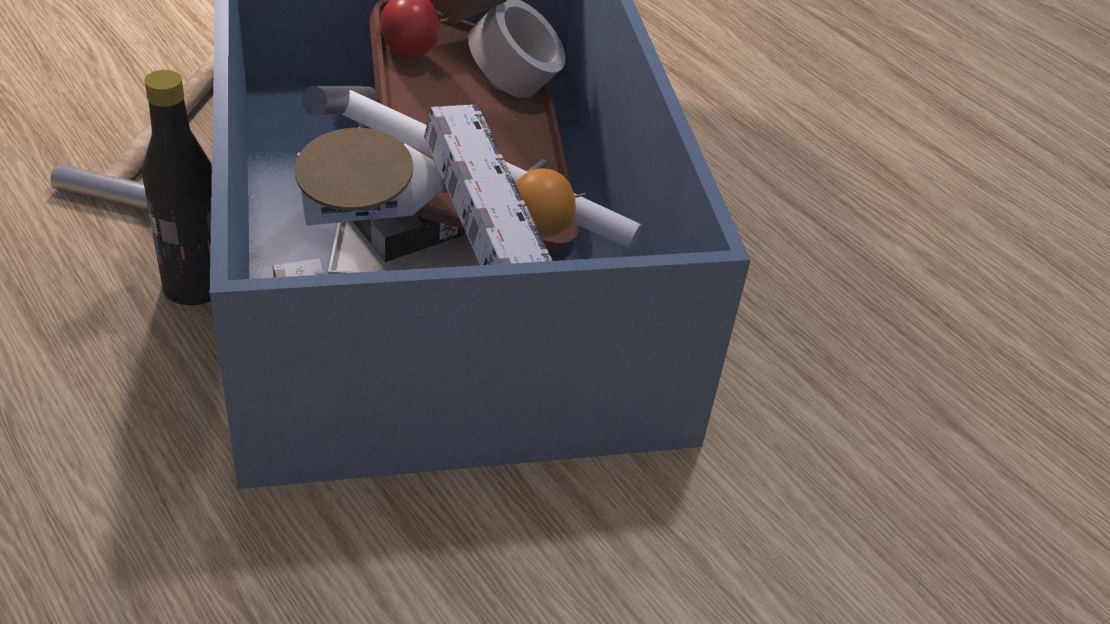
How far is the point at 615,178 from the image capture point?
1279mm

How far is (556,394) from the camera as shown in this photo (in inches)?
39.49

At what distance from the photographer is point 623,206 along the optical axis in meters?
1.25

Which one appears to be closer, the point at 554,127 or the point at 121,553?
the point at 121,553

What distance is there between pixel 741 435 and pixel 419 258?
36.8 cm

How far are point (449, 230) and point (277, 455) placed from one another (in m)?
0.34

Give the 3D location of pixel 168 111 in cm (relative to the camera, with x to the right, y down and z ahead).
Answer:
(-32.4, -16.8, 103.0)

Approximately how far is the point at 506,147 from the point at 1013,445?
583 millimetres

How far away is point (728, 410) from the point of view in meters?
1.12

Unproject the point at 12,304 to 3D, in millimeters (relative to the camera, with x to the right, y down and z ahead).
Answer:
(-504, -7, 1141)

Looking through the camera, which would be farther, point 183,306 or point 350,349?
point 183,306

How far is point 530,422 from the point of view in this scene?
102.1 centimetres

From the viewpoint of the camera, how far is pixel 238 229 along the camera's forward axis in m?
1.05

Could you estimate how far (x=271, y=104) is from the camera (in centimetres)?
140.4

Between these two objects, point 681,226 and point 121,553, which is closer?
point 121,553

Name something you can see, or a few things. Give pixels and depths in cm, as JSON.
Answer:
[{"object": "bottle", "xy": [177, 193], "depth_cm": 107.0}, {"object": "hammer", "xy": [130, 159], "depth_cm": 127.5}]

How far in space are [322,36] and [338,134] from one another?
33.6 centimetres

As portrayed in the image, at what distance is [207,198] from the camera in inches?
43.09
